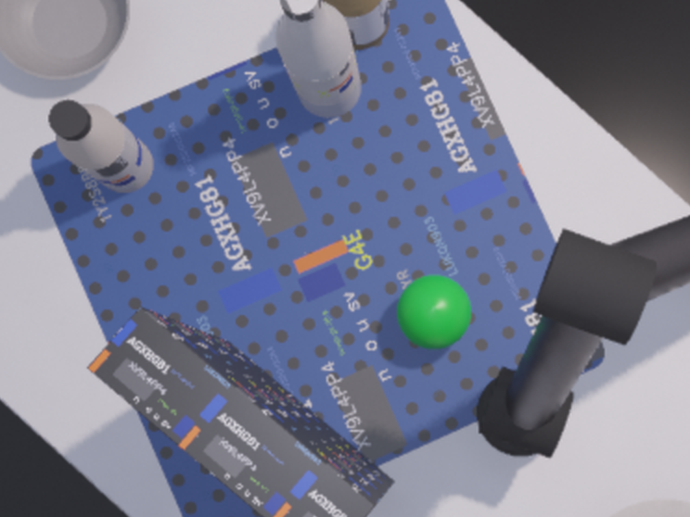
Measured point to point, the bottle at <316, 49> and the ball at <434, 312> are 24.1 cm apart.
The spot at <668, 56> appears at a camera distance of 197.8 cm.
The camera is separated from the ball at <434, 312> by 99.1 cm.
